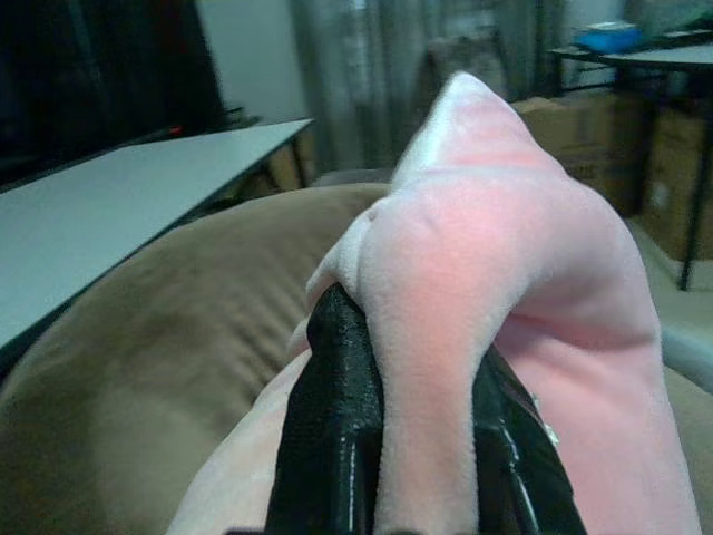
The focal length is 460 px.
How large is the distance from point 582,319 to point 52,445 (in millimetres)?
432

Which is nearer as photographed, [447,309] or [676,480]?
[447,309]

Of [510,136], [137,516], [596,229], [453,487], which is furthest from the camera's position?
[137,516]

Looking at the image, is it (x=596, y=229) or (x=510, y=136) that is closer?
(x=596, y=229)

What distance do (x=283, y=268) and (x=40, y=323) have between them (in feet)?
0.977

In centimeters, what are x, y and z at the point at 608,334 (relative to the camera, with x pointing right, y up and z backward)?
(6.3, -1.7, -11.5)

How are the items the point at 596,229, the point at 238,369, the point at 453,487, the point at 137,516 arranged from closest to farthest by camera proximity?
the point at 453,487 < the point at 596,229 < the point at 137,516 < the point at 238,369

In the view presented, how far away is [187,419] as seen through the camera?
453 millimetres

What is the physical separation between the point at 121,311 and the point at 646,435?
0.523m

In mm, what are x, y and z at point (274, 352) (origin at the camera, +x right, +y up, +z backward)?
(-105, -106, -576)

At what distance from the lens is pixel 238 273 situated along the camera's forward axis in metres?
0.604

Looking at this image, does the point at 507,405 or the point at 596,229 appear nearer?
the point at 507,405

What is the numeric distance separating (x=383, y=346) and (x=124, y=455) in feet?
1.349

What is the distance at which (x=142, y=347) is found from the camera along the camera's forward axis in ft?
1.582

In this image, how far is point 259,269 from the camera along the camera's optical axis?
2.053ft

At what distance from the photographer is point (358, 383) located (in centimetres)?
6.2

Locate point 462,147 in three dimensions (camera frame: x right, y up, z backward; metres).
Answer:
(0.031, 0.035, -0.133)

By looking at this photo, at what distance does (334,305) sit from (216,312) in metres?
0.512

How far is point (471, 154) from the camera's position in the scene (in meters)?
0.126

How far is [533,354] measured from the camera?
109 millimetres

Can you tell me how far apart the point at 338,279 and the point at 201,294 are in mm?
514

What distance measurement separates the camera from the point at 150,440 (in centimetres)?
41.3

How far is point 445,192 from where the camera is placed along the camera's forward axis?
0.245 feet
